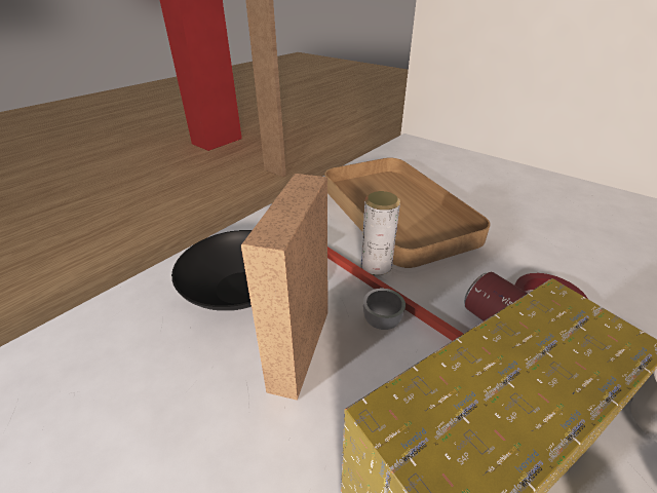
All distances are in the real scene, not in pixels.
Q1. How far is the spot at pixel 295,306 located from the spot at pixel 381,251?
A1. 254 mm

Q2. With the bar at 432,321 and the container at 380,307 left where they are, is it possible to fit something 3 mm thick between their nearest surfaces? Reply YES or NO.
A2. YES

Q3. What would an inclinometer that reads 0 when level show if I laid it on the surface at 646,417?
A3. 83°

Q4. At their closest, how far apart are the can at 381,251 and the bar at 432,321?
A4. 8 mm

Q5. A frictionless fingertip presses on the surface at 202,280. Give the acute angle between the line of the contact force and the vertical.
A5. 35°

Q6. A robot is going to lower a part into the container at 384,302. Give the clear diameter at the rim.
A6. 51 mm

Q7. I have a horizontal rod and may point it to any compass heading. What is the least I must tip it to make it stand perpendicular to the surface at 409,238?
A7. 90°

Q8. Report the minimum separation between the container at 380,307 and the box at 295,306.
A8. 51 mm

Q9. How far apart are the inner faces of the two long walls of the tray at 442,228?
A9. 200 mm

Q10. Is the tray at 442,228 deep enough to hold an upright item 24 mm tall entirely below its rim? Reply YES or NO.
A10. YES

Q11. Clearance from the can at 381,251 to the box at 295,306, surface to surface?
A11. 111 mm

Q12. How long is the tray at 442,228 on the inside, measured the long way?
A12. 340 mm

